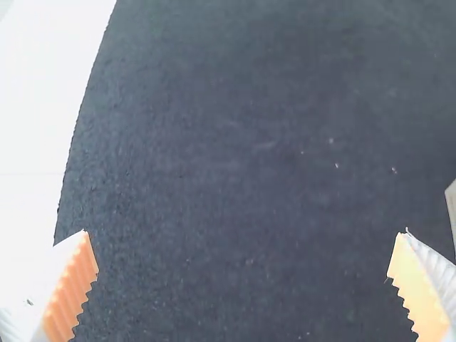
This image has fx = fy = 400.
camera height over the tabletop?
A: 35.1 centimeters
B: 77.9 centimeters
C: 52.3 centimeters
A

